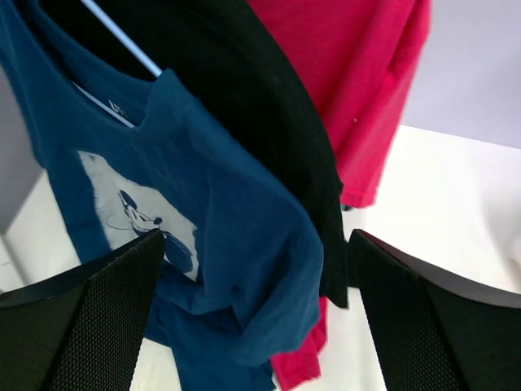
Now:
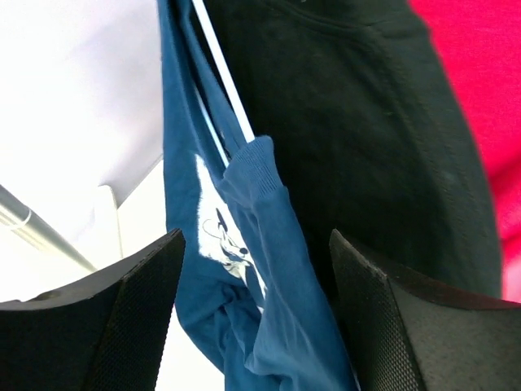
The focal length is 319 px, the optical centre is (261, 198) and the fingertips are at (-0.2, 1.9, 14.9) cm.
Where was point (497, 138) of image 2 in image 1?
[311, 72]
